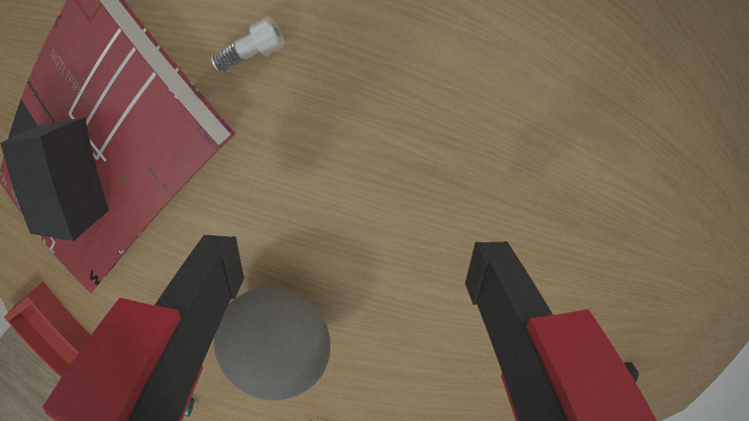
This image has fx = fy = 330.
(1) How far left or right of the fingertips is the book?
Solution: Just about 0.110 meters left.
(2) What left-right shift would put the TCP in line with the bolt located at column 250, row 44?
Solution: 0.044 meters left, approximately.
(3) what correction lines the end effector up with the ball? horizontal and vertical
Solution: That's 0.038 meters left and 0.045 meters down.
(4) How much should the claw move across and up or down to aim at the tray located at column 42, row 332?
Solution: 0.386 meters left and 0.193 meters down, then it's aligned.
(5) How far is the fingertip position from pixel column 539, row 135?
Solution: I'd put it at 0.114 meters.
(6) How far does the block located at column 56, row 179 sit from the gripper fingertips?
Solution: approx 0.142 meters
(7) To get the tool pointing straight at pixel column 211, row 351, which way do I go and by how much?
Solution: 0.115 meters left and 0.135 meters down should do it.
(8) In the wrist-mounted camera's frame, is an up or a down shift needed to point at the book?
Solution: Up, in the camera frame.
